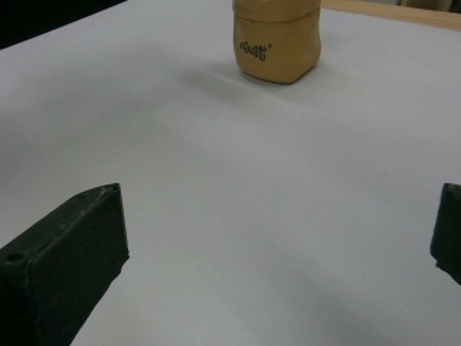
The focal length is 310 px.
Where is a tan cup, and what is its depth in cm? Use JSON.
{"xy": [277, 39], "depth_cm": 26.5}
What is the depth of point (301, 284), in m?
0.159
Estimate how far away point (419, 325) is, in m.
0.138
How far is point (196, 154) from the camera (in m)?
0.243
